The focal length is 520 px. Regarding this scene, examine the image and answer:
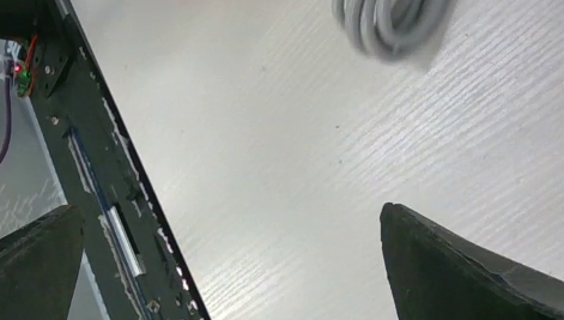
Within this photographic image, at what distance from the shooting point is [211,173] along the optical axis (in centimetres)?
38.0

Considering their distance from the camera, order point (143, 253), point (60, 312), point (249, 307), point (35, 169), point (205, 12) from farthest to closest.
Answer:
point (35, 169) → point (143, 253) → point (205, 12) → point (249, 307) → point (60, 312)

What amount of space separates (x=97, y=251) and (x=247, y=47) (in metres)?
0.252

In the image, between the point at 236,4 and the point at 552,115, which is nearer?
the point at 552,115

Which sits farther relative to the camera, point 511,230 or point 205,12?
point 205,12

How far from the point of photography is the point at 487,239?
0.845ft

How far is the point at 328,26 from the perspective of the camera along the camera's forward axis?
0.314 m

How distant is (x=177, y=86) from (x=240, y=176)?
0.097 m

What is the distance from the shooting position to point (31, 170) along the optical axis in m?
0.566

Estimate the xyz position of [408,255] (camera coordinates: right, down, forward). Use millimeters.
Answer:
(30, 23, 129)

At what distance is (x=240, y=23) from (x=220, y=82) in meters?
0.044

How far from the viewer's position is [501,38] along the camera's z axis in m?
0.253

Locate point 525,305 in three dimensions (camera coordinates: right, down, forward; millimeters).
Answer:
(36, 22, 81)

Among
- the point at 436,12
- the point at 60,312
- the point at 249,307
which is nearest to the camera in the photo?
the point at 60,312

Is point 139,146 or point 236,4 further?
point 139,146

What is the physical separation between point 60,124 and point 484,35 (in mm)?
418

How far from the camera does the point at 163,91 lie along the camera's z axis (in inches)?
16.37

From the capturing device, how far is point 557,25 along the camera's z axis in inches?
9.37

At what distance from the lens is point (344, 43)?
30.8 cm

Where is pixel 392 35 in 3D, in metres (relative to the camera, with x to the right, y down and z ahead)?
(0.059, -0.068, 0.287)

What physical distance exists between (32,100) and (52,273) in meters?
0.506

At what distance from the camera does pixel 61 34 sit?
1.676 feet

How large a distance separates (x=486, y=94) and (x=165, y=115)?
24.9cm
